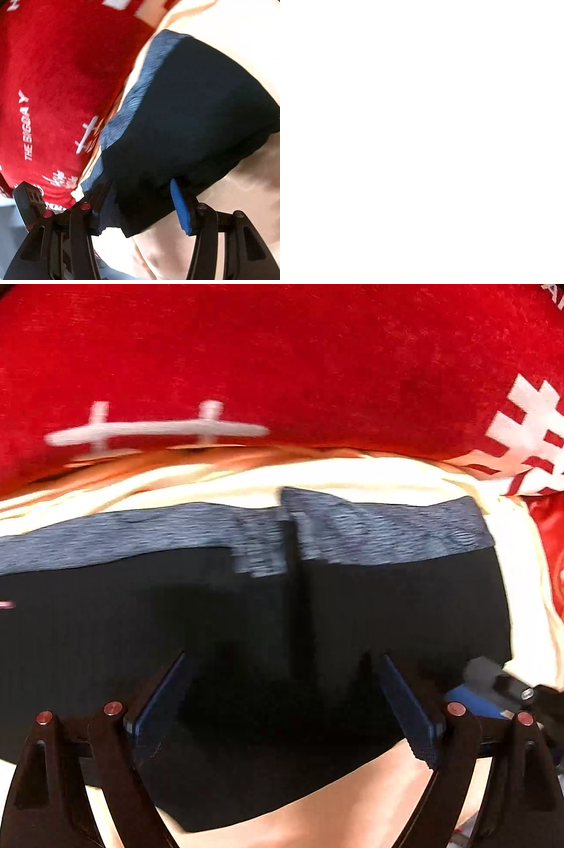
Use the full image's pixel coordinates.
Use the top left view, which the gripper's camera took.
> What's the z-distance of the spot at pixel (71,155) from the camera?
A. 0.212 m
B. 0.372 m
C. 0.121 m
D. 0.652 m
B
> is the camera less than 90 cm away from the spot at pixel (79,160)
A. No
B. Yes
B
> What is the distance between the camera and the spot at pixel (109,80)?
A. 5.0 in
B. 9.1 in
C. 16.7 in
B
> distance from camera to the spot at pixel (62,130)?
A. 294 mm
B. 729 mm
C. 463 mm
A
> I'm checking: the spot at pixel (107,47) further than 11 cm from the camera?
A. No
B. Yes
B
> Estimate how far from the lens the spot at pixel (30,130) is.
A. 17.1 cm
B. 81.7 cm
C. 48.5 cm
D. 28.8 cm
D
